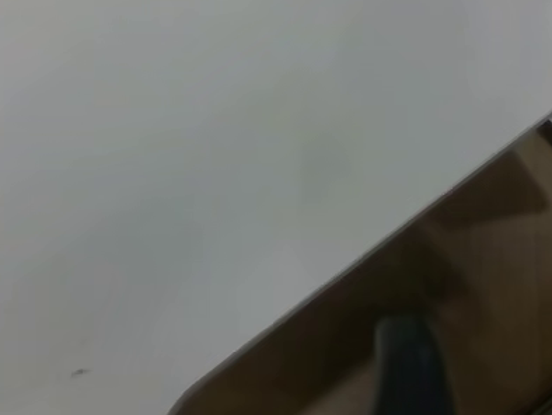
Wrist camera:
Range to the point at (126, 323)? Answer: about 34.3 centimetres
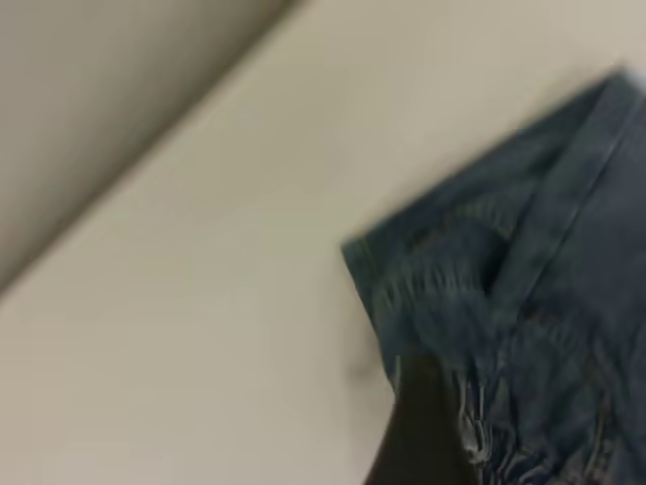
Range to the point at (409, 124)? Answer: about 40.3 centimetres
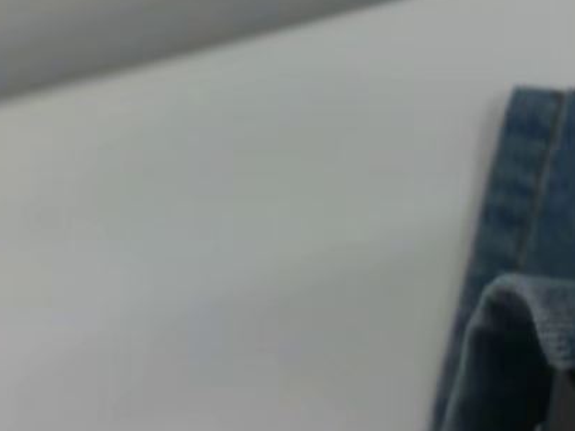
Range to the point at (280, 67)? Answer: about 27.1 centimetres
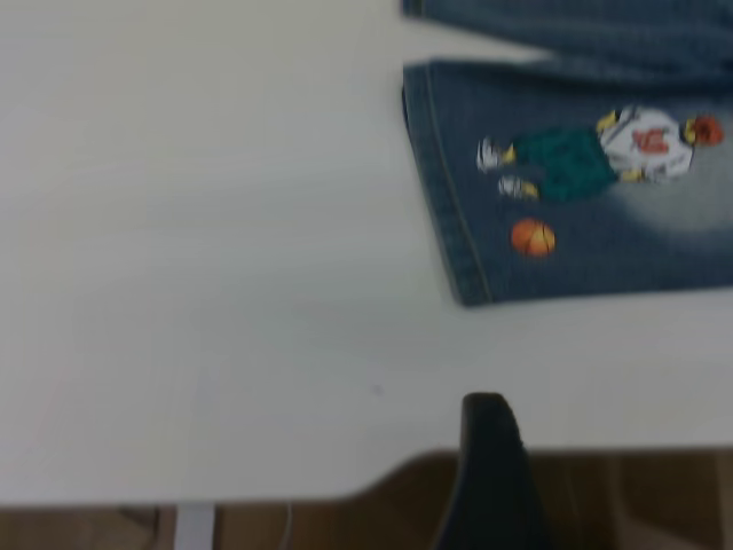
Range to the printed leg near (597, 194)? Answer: about 41.2 centimetres
